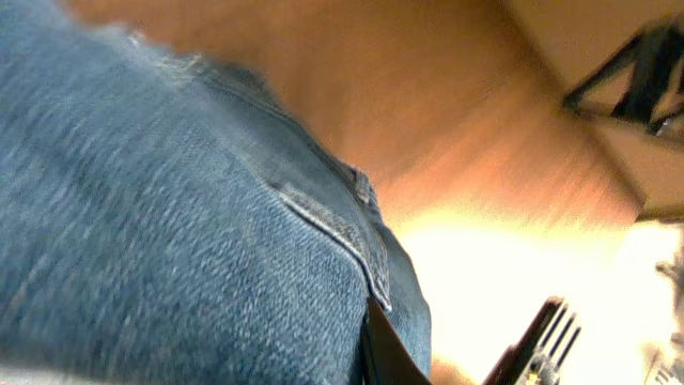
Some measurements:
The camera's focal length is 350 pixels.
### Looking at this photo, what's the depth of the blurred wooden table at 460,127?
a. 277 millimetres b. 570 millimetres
b

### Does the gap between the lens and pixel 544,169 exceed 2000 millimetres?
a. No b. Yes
a

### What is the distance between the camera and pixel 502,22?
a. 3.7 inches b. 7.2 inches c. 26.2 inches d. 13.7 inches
c

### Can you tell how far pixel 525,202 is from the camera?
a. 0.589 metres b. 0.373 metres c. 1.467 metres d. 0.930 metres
a

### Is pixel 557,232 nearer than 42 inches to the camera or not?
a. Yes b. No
a

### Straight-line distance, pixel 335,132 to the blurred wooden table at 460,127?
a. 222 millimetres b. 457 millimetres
a

